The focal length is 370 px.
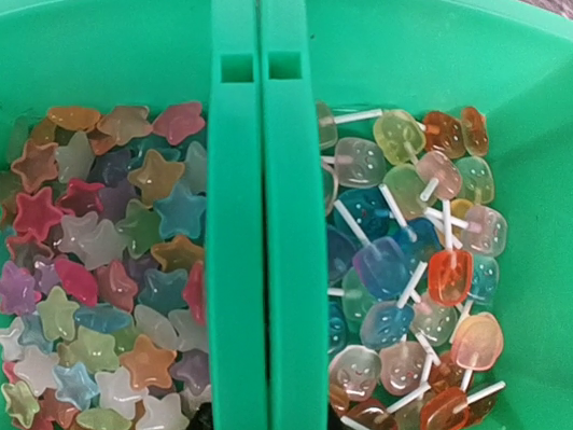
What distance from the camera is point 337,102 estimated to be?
0.136m

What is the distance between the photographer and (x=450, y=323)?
131 millimetres

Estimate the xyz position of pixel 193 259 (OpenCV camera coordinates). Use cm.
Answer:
(-3.2, 1.5, 12.3)

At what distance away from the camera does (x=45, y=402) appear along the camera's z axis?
0.366 ft

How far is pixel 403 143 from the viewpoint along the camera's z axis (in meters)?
0.137

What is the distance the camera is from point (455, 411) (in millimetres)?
123

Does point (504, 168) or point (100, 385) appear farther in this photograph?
point (504, 168)

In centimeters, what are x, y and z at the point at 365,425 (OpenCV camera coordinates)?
(3.1, 7.7, 12.0)

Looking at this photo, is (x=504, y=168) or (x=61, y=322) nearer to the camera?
(x=61, y=322)

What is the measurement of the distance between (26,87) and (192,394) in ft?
0.416

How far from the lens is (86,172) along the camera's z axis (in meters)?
0.126

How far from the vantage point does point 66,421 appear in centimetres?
11.1

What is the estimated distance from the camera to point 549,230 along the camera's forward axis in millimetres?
120

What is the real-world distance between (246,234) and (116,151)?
3.51 inches

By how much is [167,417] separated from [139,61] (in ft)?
0.404

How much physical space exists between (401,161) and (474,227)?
0.041 meters

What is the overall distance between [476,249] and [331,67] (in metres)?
0.090

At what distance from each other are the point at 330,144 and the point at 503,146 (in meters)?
0.079

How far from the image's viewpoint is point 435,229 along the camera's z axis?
134mm

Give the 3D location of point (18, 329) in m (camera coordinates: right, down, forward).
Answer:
(-0.106, 0.046, 0.116)
